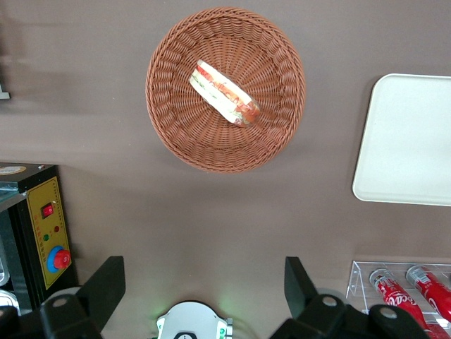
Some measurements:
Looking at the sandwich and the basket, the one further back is the basket.
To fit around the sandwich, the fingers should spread 52 mm.
